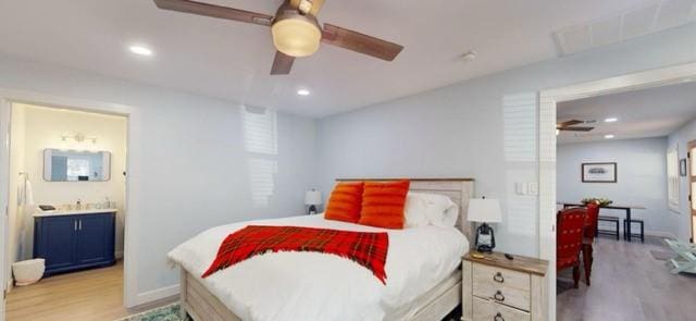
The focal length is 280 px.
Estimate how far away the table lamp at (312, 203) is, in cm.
429.7
